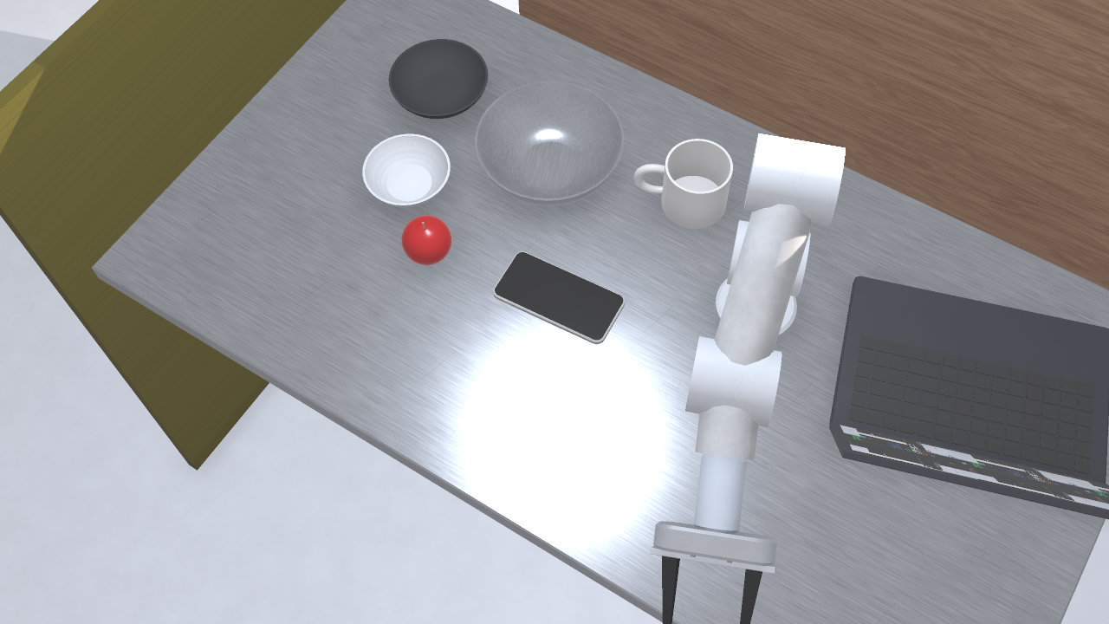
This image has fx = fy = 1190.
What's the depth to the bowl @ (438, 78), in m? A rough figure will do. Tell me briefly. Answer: About 1.6 m.
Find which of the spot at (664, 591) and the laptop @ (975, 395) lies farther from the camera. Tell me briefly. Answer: Probably the laptop @ (975, 395).
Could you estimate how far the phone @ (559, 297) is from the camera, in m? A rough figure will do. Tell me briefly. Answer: Close to 1.4 m.
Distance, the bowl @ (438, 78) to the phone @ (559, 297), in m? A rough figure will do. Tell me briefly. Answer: Around 0.4 m.
